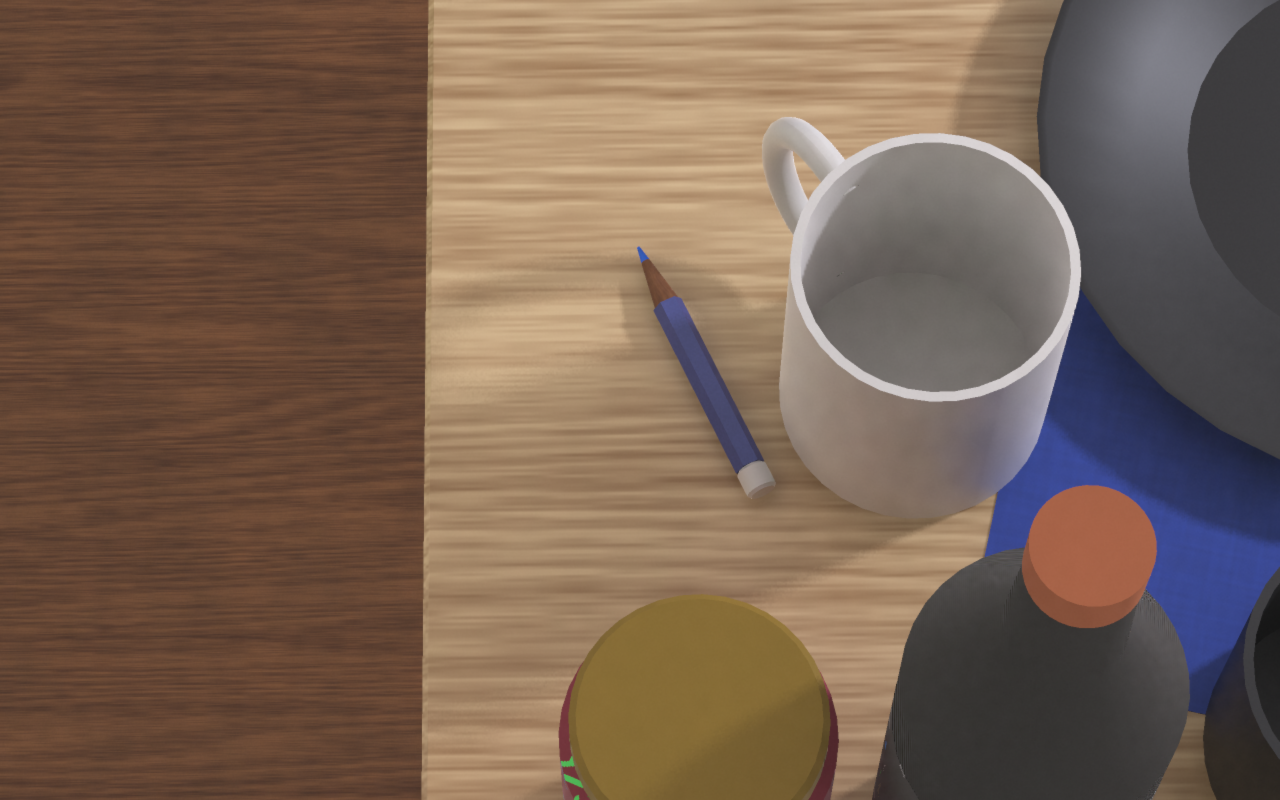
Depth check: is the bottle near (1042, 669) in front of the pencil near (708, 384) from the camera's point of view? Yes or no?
yes
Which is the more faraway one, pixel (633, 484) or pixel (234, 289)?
pixel (234, 289)
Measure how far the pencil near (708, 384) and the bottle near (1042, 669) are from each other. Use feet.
1.0 feet
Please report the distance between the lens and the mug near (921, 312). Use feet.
4.0 feet
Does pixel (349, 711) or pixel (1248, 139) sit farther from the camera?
pixel (349, 711)
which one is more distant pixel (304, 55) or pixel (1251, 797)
pixel (304, 55)
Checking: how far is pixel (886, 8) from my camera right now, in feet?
4.2 feet
